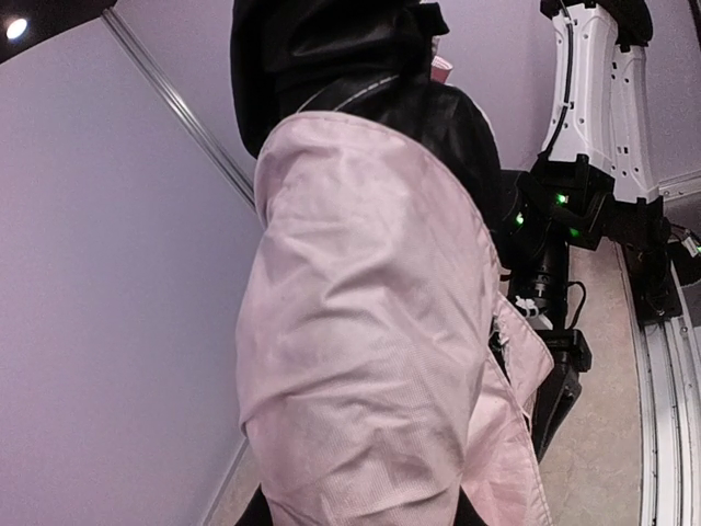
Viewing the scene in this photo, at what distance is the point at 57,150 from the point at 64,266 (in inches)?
8.93

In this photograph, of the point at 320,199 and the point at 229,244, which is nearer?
the point at 320,199

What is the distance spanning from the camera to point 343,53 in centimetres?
7.8

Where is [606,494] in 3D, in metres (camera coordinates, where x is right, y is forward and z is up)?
(0.279, 0.306, -0.253)

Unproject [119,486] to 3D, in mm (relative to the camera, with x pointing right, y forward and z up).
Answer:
(-417, 529, -400)

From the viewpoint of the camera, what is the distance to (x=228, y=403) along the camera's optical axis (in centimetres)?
76.1

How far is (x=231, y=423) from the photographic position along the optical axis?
0.756 m

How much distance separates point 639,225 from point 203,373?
79.4cm

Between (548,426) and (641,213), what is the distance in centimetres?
30.1

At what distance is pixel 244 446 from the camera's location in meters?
0.733

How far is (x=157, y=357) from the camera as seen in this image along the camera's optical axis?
66.6cm

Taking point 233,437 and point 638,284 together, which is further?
point 233,437

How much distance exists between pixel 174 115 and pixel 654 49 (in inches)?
38.72

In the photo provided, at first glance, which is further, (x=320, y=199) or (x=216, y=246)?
(x=216, y=246)

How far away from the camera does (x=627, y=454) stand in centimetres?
32.4

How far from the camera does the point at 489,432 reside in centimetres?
9.7

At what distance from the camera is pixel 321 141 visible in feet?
0.222

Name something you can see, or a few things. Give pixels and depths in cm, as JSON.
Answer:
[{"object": "pink fabric", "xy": [372, 330], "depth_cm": 5.7}]
